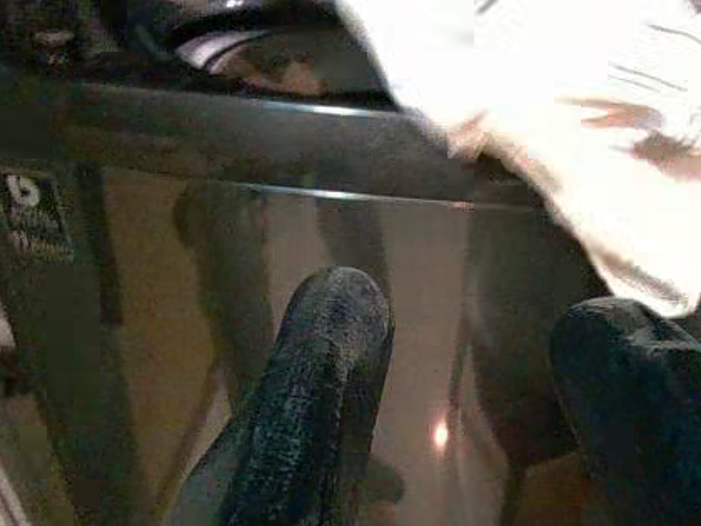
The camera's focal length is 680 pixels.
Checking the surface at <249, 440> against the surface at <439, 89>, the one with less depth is the surface at <249, 440>.
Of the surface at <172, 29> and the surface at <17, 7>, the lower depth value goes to the surface at <17, 7>.
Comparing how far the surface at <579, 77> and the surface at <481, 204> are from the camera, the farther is the surface at <481, 204>.
